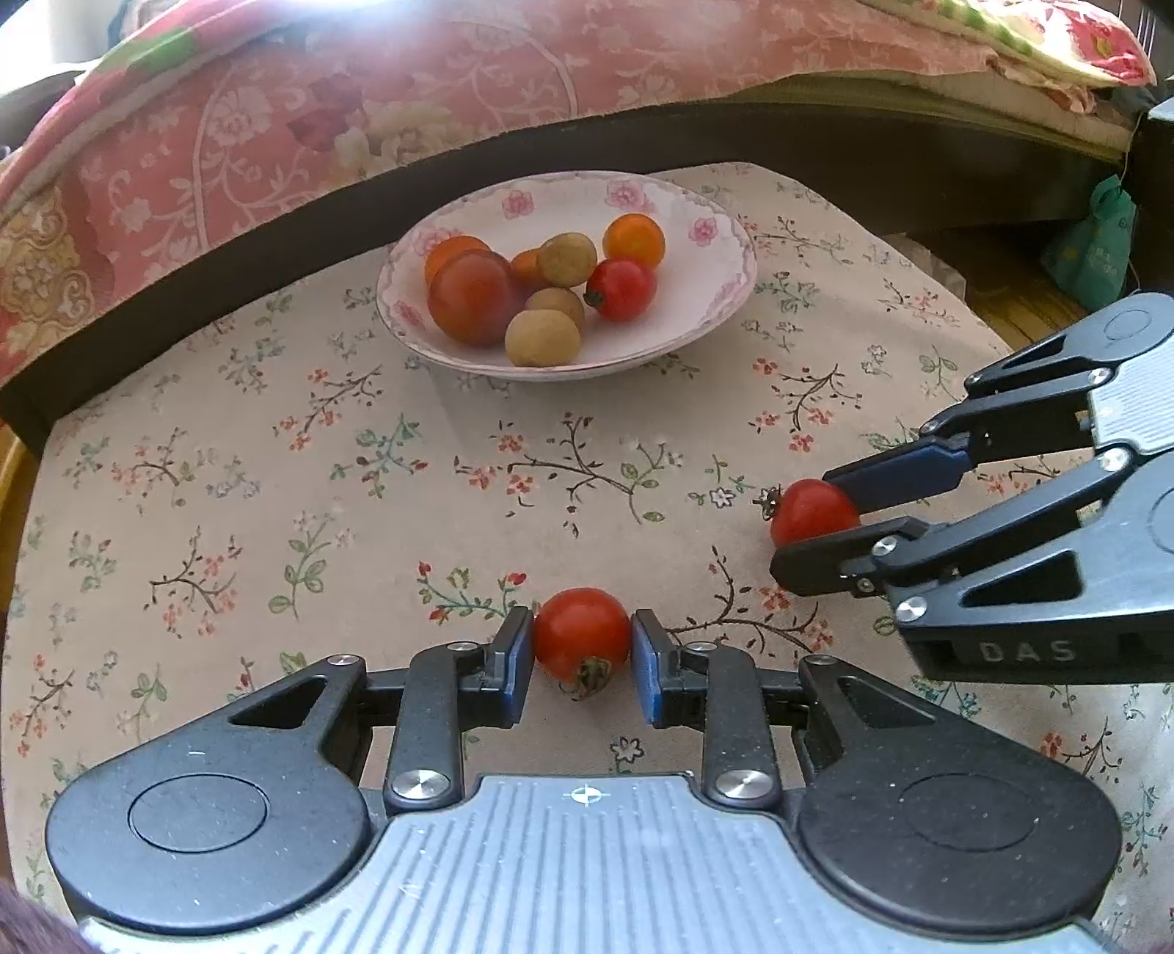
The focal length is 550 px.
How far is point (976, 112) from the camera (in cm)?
39.9
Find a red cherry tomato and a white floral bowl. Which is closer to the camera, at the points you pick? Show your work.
Red cherry tomato: pixel (580, 635), depth ~ 14.0 cm
White floral bowl: pixel (723, 294), depth ~ 22.9 cm
Compare the depths: 14.0 < 22.9
Answer: red cherry tomato
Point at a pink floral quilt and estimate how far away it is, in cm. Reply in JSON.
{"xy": [294, 125], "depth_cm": 23.4}
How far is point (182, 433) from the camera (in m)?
0.237
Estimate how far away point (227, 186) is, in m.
0.239
